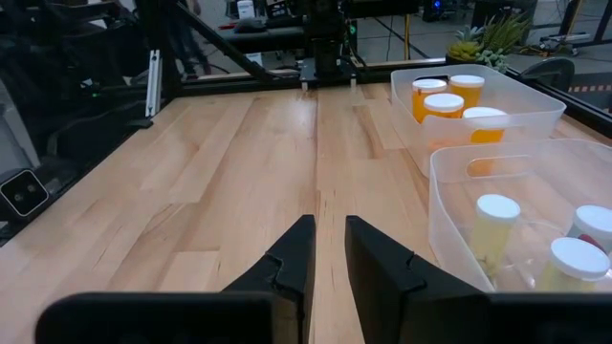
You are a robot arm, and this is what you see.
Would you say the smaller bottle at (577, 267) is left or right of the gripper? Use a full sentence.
From the hand's current position, the smaller bottle at (577, 267) is to the right.

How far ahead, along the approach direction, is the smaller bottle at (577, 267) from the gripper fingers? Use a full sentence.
The smaller bottle at (577, 267) lies ahead of the gripper tips, along the gripper axis, by 43 millimeters.

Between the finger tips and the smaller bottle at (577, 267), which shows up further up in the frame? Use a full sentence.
The finger tips are further up in the frame.

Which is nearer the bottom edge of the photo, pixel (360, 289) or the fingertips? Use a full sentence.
Pixel (360, 289) is closer to the bottom edge than the fingertips.

